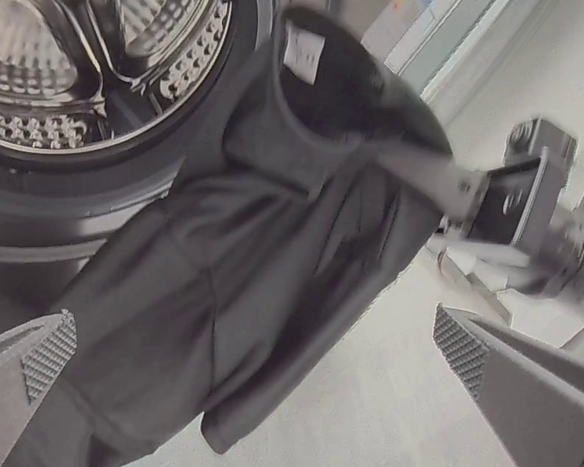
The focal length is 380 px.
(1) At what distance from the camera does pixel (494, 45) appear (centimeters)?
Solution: 188 centimeters
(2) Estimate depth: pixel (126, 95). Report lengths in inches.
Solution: 21 inches
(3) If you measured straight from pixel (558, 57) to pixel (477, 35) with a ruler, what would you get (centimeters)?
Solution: 56 centimeters
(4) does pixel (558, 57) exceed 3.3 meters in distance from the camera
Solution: no
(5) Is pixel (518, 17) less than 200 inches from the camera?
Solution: yes
